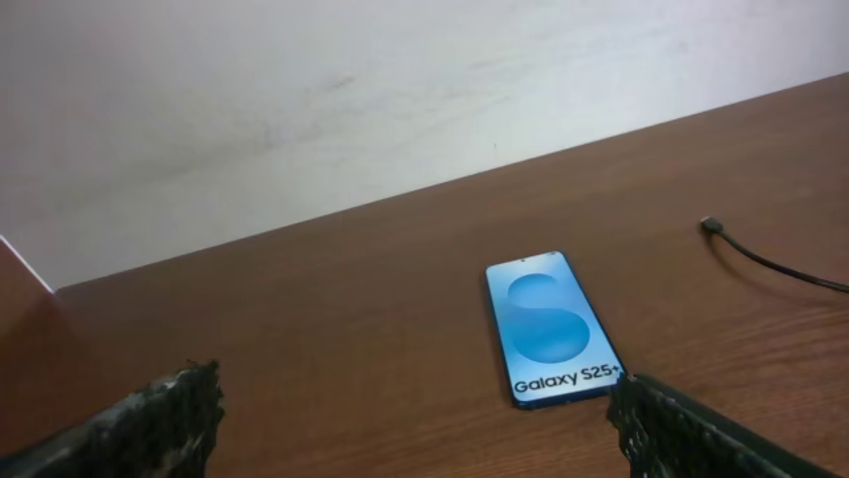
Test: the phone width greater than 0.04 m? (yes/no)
yes

